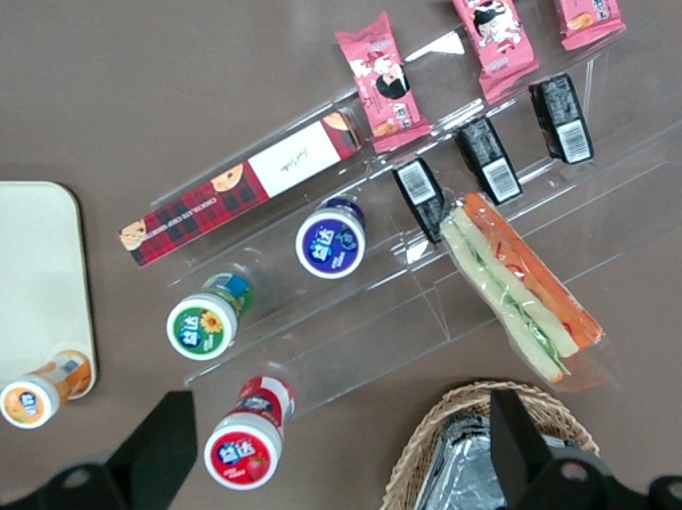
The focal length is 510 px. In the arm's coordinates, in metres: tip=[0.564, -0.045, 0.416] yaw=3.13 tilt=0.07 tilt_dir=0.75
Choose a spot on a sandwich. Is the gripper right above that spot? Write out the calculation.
Sandwich: pixel (520, 287)
Where the gripper would land: (390, 203)
Error right in the image ≈ 0.097 m
Error up in the image ≈ -0.033 m
Image right, in the arm's axes = (cos(yaw), sin(yaw)) = (cos(3.13), sin(3.13)) = (-1.000, 0.012)
Image up, in the arm's axes = (-sin(yaw), cos(yaw)) = (-0.012, -1.000)
Move = error right * image right + error up * image up = 0.097 * (-1.000, 0.012) + (-0.033) * (-0.012, -1.000) = (-0.097, 0.034) m
Goal = tip + move = (0.564, -0.045) + (-0.097, 0.034) = (0.467, -0.011) m
Distance to move = sqrt((-0.097)^2 + 0.034^2) = 0.103 m
Lined up (within 0.02 m)? 0.103 >= 0.02, so no
